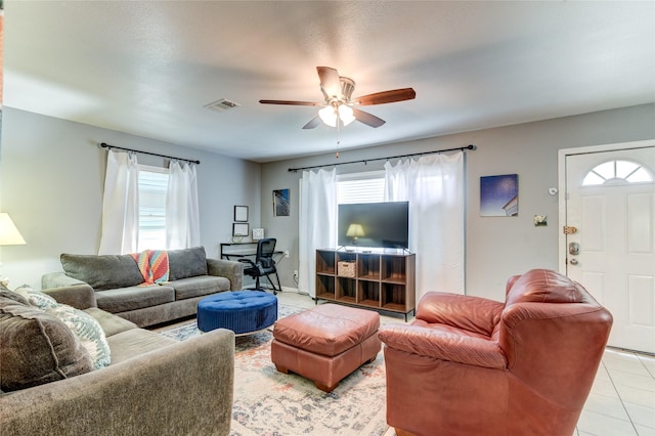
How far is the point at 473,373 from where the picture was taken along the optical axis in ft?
5.35

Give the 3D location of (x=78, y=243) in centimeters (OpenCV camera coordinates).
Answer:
(-298, 30, 381)

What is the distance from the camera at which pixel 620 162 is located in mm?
3154

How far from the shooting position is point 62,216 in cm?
368

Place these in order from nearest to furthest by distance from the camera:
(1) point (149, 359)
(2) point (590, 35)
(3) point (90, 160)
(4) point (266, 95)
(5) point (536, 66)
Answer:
(1) point (149, 359) < (2) point (590, 35) < (5) point (536, 66) < (4) point (266, 95) < (3) point (90, 160)

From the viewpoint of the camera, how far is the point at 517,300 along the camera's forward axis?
5.81ft

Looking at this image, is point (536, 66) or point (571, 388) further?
point (536, 66)

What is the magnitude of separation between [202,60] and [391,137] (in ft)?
8.77

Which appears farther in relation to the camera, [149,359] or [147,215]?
[147,215]

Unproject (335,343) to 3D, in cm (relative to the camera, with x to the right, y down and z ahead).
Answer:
(5, 89, 227)

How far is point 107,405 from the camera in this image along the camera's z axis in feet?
3.93

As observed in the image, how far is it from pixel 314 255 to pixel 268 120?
2.37 m

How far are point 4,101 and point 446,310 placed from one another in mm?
4742

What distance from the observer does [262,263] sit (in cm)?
518

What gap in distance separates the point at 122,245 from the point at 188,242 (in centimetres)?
87

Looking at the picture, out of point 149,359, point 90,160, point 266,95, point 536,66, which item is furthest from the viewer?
point 90,160

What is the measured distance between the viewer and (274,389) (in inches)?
93.1

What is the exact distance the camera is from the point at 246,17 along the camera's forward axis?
189cm

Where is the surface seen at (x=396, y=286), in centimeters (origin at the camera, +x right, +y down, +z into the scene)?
(95, 93, 437)

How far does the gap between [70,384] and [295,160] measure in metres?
4.81

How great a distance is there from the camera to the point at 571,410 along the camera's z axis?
1499mm

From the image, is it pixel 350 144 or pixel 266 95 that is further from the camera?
pixel 350 144

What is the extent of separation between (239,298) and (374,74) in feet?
8.01
